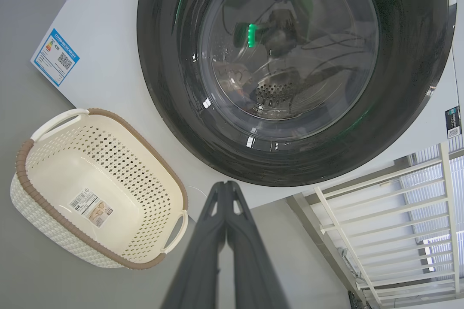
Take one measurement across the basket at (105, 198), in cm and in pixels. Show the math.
Actual size ≈ 27.5 cm
Edges: (37, 130), (163, 256)
Size in the image = √((163 − 37)² + (256 − 130)²) = 178 px
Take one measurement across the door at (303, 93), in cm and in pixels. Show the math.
Actual size ≈ 43.6 cm
Edges: (149, 93), (430, 93)
Size in the image = 430 − 149 = 281 px
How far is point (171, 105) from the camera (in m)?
0.370
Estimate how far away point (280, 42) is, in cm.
33.4
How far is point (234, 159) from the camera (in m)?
0.414
